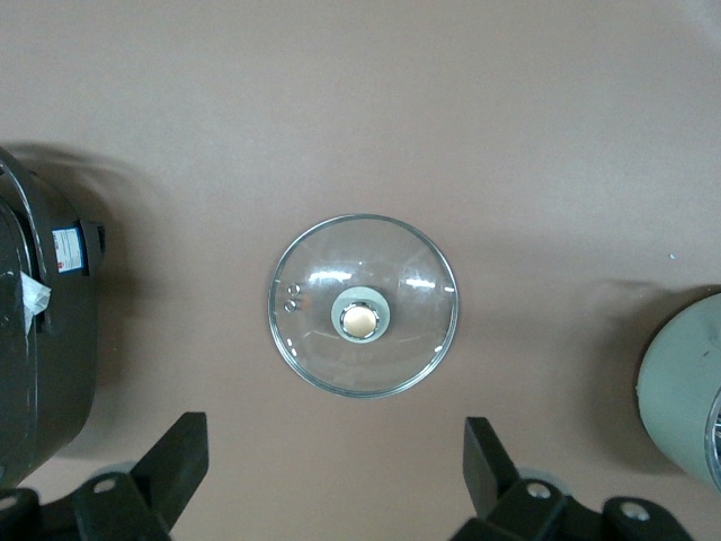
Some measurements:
**How far ahead of the fingertips is the big black rice cooker seen at [39, 351], measured along the gripper's pointing direction?**
Around 25.9 cm

**sideways move needed to align with the big black rice cooker seen at [39, 351]?**
30.9 cm left

